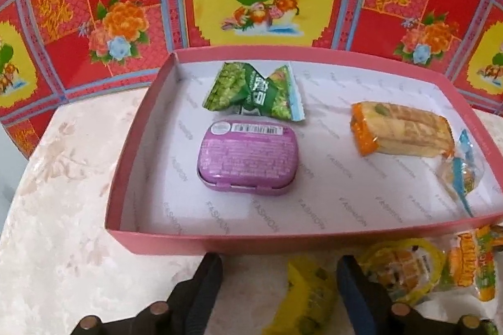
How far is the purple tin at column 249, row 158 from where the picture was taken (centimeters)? ~14.2 centimeters
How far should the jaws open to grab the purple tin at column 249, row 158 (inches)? ~2.3 inches
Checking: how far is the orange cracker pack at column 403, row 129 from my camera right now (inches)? ~6.4 inches
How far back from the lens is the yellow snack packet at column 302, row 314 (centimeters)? ~10.1 centimeters
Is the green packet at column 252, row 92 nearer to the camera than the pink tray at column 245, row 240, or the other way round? the pink tray
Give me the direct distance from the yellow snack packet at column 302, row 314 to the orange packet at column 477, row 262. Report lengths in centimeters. ~9.2 centimeters
